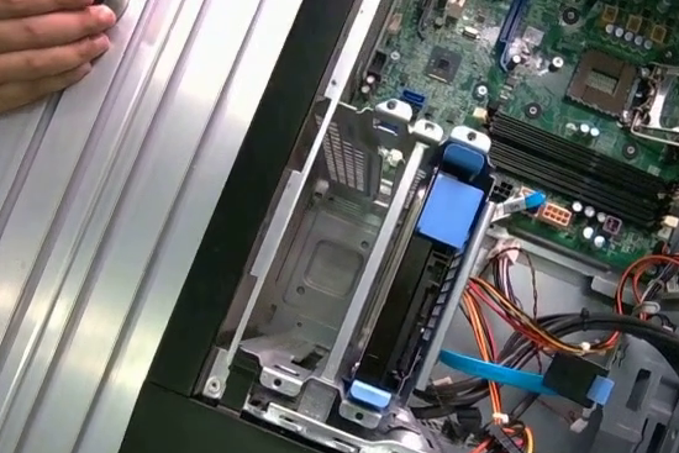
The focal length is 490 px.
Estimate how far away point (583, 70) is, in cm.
35.0
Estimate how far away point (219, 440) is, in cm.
18.8
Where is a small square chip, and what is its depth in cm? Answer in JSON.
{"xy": [443, 62], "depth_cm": 35.0}
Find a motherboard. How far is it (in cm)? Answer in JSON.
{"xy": [556, 74], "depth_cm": 35.2}
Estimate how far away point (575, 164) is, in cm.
34.3
